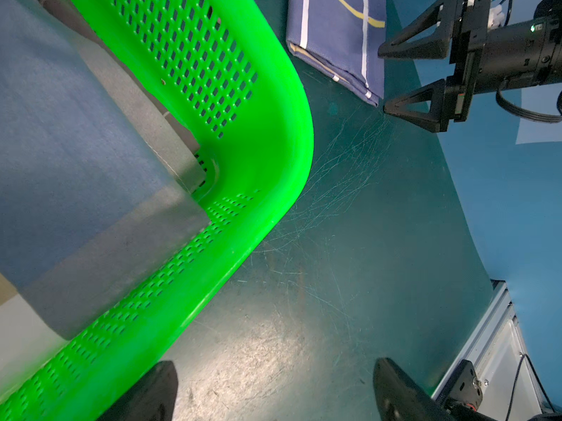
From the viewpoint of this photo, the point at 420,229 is 36.1 cm away.
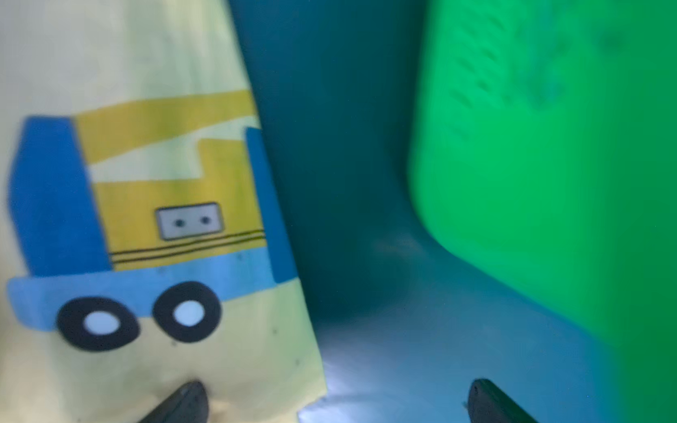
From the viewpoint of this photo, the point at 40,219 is 7.8 cm away.
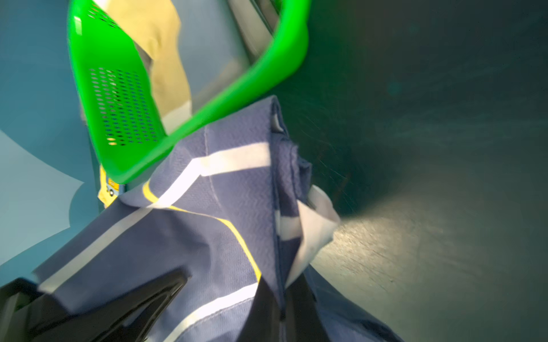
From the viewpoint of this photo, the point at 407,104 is 17.1 cm away.
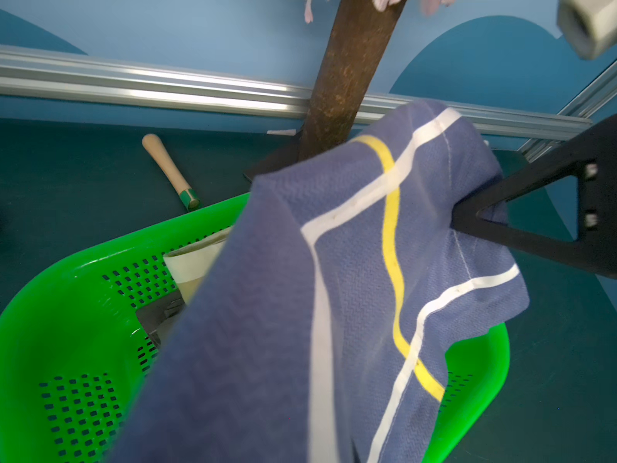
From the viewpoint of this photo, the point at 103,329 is 22.5 cm away.
